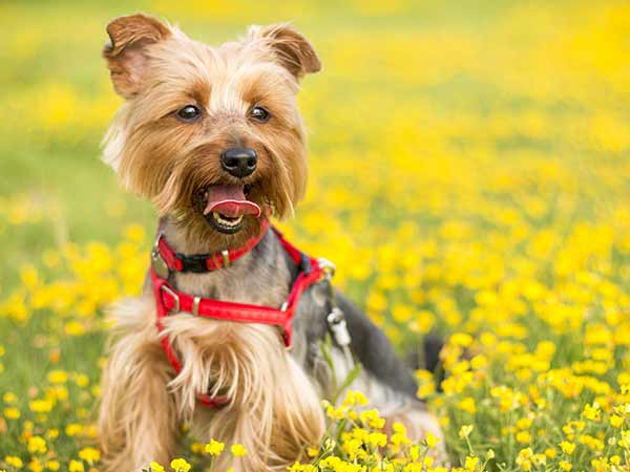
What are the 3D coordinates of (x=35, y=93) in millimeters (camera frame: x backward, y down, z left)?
(-12908, -2357, 4636)

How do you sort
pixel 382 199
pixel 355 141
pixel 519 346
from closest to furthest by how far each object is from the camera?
pixel 519 346, pixel 382 199, pixel 355 141

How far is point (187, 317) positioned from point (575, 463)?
1.75 metres

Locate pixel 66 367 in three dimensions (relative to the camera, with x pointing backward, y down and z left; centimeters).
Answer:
(-462, 78, 147)

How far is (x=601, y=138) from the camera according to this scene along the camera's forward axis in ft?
34.7

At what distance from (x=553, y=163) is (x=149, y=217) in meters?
4.87

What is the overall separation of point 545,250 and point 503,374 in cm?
195

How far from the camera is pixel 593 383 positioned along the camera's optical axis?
146 inches

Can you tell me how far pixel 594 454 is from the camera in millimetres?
3230

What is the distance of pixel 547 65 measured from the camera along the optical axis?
16652 mm

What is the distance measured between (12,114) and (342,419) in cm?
963

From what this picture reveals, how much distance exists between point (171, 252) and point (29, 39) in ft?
50.0

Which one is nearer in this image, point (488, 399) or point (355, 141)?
point (488, 399)

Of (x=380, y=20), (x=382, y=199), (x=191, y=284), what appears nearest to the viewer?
(x=191, y=284)

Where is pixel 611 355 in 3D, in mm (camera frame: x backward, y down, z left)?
(-4244, 656, -1632)

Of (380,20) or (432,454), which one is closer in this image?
(432,454)

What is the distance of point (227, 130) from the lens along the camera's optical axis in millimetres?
3193

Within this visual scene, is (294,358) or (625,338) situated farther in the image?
(625,338)

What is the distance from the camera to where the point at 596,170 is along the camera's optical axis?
9.12 meters

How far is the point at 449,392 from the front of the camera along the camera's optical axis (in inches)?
148

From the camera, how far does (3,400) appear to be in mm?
4101

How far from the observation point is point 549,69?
53.1ft

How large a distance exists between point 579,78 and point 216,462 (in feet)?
45.0
